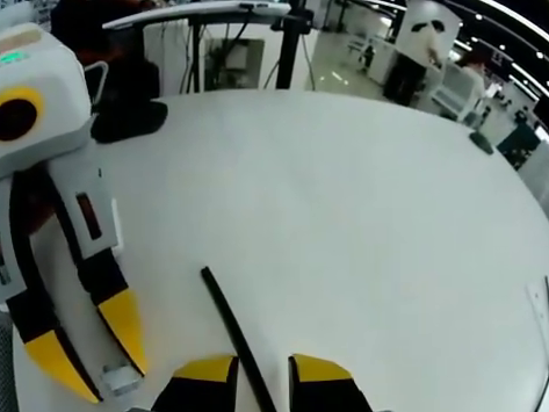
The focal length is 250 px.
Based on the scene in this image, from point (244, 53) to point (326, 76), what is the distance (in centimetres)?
164.1

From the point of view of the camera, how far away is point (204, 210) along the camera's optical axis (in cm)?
19.0

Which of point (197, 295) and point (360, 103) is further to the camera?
point (360, 103)

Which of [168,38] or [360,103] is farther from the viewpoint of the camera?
[168,38]

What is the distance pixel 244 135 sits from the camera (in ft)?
0.89

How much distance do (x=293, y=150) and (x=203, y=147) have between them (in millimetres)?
96

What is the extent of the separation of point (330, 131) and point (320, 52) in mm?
4600

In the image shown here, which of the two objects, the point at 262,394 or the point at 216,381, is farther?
the point at 262,394

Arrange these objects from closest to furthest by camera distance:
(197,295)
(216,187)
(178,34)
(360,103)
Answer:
(197,295)
(216,187)
(360,103)
(178,34)

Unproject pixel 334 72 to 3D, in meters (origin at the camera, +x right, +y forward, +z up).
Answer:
(0.949, 3.306, 2.068)

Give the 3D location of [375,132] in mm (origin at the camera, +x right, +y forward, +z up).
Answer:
(157, 348, 116)

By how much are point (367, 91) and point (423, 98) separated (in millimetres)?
790

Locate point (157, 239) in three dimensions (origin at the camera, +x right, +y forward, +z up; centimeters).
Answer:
(-8.6, 16.5, -2.3)

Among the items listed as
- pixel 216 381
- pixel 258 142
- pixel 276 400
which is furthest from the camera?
pixel 258 142

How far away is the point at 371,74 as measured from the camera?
11.196 ft

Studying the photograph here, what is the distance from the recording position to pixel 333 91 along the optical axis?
264.1 cm

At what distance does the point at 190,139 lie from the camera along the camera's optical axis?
25.3 centimetres

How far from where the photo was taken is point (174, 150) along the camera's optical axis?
0.24 m

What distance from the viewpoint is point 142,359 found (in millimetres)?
99

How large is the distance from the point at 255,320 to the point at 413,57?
3.48 metres

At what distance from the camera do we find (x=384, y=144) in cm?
32.8

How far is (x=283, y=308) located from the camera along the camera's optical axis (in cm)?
14.9

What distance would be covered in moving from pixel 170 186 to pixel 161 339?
13.0 centimetres
